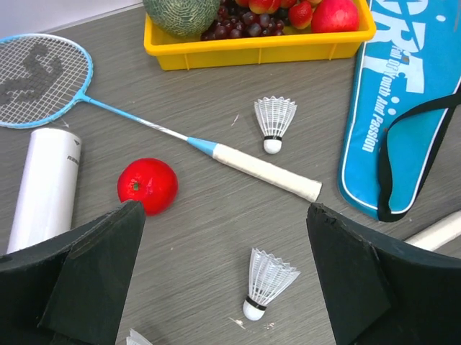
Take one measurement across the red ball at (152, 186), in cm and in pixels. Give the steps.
Real span ~ 7.3 cm
Opposite edges: (123, 171), (174, 198)
Span in the image = sqrt((174 - 123)**2 + (198 - 171)**2) = 58 px
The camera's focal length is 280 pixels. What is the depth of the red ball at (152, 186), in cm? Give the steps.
Depth = focal length * real span / span in the image = 280 * 7.3 / 58 = 35.2 cm
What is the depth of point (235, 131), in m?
0.45
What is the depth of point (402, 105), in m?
0.44
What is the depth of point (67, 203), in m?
0.37
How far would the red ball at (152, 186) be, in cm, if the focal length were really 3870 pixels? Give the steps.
Depth = focal length * real span / span in the image = 3870 * 7.3 / 58 = 487.1 cm
